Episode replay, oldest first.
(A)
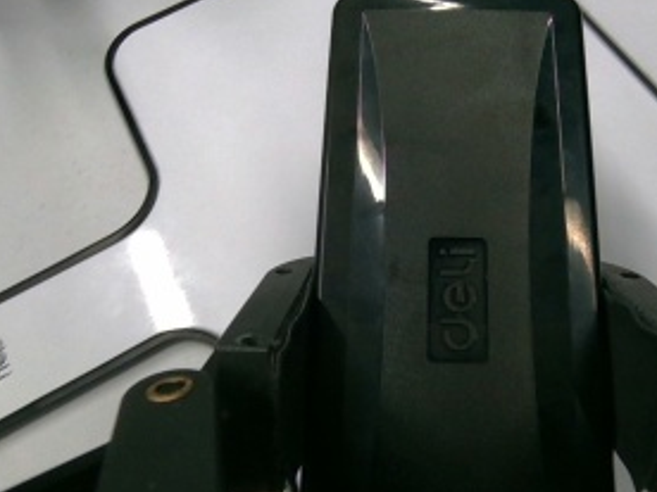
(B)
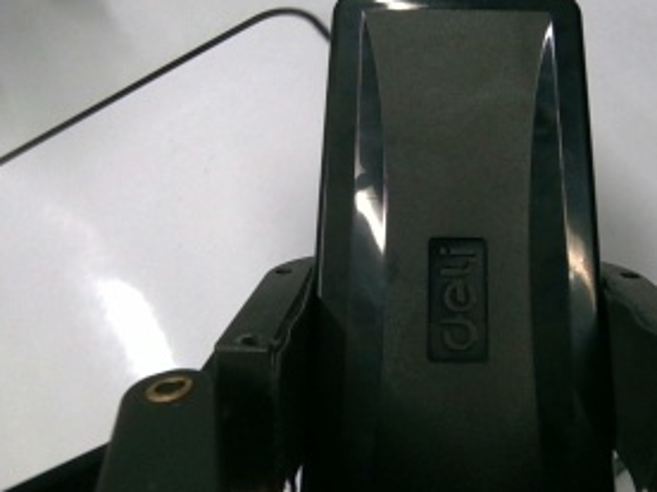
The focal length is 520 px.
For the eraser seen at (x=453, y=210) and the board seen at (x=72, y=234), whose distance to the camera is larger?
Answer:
the board
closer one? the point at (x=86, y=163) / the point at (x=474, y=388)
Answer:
the point at (x=474, y=388)
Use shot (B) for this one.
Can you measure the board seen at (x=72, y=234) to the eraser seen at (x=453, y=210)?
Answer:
15.5 cm
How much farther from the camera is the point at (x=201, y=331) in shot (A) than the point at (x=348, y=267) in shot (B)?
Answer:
8.1 cm
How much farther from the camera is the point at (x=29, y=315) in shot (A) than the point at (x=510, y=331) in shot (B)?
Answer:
10.3 cm
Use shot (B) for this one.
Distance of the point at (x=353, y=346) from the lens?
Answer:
7.5 cm
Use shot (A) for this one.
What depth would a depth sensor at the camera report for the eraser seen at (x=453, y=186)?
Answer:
7.9 cm
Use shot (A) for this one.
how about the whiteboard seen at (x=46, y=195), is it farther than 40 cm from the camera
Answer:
no
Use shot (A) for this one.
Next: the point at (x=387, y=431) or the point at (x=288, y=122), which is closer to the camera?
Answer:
the point at (x=387, y=431)
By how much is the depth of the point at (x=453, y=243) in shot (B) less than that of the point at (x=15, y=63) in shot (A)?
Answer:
14.6 cm
